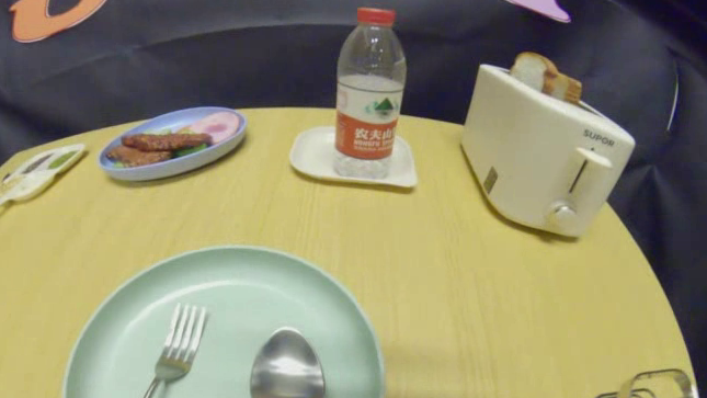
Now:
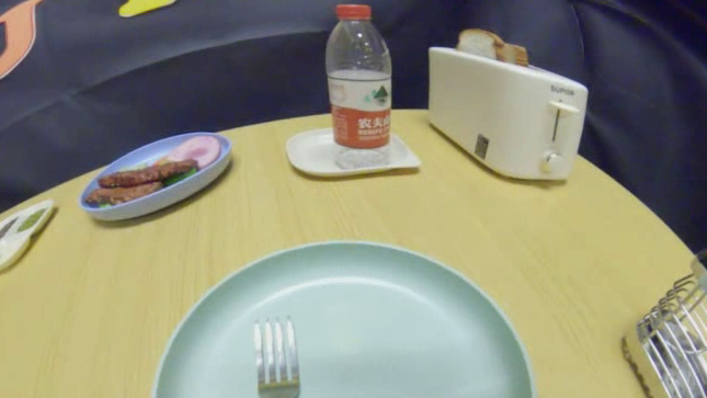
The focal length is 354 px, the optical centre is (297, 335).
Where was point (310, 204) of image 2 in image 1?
[285, 204]
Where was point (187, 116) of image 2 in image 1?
[234, 87]
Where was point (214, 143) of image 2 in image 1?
[234, 121]
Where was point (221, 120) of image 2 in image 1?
[262, 97]
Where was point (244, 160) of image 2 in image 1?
[255, 145]
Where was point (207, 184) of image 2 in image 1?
[209, 163]
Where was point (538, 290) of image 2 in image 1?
[462, 345]
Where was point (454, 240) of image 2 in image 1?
[401, 272]
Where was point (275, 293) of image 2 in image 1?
[203, 285]
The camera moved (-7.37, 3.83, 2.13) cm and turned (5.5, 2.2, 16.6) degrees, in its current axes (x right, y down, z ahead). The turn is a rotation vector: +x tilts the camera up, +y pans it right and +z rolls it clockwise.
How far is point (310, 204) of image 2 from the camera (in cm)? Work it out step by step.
Match in image 1: (285, 204)
Lens distortion: too large to triangulate
Depth by eye ≈ 31.9 cm
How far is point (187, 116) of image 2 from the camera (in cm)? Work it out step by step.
Match in image 1: (234, 87)
Lens distortion: too large to triangulate
Depth by eye ≈ 52.4 cm
